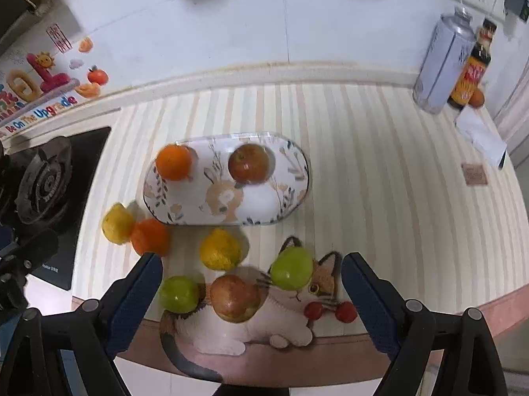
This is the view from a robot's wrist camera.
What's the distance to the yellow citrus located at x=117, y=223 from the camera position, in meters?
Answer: Depth: 0.347 m.
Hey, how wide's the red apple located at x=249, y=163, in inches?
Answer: 2.4 in
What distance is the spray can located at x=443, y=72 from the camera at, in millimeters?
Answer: Maybe 308 mm.
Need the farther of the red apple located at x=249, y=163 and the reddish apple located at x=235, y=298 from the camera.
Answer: The red apple is deeper.
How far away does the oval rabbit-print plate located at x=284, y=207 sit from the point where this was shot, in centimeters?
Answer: 35.6 cm, roughly.
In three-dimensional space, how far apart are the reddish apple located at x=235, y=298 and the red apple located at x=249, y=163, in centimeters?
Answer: ~18.5 cm
